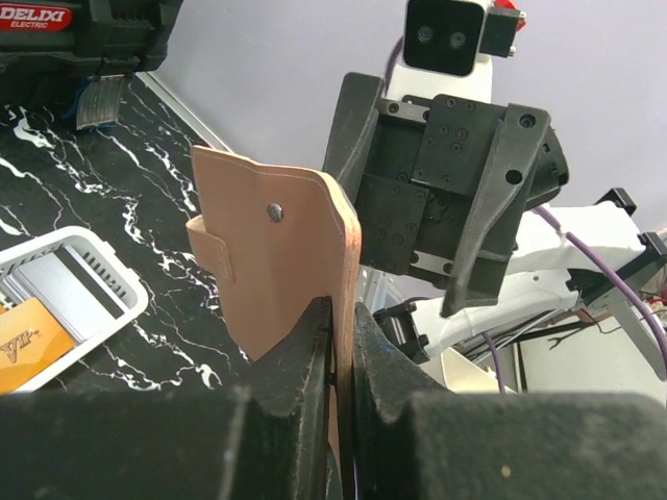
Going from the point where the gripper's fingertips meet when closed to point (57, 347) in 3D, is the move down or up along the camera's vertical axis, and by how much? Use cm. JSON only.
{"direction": "down", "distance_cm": 6.4}

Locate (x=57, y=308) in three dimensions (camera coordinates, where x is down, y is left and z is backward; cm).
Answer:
(5.2, 24.3, -40.1)

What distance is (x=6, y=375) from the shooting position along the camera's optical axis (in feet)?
1.128

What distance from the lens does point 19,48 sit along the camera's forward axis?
411mm

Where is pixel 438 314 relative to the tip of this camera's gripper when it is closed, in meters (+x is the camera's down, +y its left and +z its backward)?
(0.061, -0.130, -0.414)

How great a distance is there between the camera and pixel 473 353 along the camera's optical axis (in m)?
0.892

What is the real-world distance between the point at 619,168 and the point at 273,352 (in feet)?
2.525

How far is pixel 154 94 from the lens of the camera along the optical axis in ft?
2.302

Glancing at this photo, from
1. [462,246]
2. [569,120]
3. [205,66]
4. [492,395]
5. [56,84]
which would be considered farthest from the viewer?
[205,66]

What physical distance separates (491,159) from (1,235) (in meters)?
0.439

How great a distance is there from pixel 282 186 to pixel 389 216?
0.108 m

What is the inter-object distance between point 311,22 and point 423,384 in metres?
0.711

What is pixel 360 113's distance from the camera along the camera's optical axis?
233mm

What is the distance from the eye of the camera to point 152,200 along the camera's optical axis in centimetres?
58.0

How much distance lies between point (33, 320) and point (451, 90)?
373mm

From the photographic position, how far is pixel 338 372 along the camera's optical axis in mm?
104

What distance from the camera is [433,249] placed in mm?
247

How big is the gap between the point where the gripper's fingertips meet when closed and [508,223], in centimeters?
11.0

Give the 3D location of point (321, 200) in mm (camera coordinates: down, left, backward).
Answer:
(-15, 3, -134)

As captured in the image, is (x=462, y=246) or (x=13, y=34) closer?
(x=462, y=246)

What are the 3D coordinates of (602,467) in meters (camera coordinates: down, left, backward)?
(0.015, -0.018, -0.029)

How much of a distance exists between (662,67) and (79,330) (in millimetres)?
788

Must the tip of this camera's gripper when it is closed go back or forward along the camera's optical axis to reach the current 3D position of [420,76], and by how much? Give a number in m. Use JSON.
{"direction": "forward", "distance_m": 0.107}

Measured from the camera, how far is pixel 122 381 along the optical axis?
0.429 meters

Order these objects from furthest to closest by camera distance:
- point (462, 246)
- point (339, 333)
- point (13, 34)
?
point (13, 34)
point (462, 246)
point (339, 333)

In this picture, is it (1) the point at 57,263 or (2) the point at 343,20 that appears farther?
(2) the point at 343,20

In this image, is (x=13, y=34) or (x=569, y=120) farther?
(x=569, y=120)
